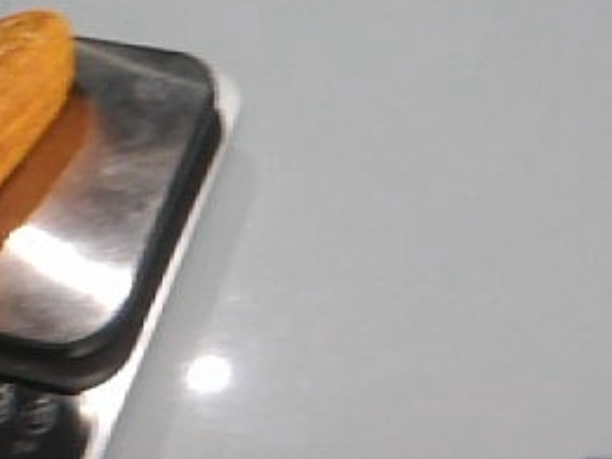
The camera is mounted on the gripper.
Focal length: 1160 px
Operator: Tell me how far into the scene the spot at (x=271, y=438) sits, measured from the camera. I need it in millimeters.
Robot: about 378 millimeters
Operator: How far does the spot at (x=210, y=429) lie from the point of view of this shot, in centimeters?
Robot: about 38.1 centimeters
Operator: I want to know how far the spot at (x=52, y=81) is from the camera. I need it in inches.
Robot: about 15.9 inches
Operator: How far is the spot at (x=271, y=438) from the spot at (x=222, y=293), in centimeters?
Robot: about 6.2 centimeters
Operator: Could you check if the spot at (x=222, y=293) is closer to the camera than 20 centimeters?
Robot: no
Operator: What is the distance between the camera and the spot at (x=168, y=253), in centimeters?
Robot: about 39.4 centimeters
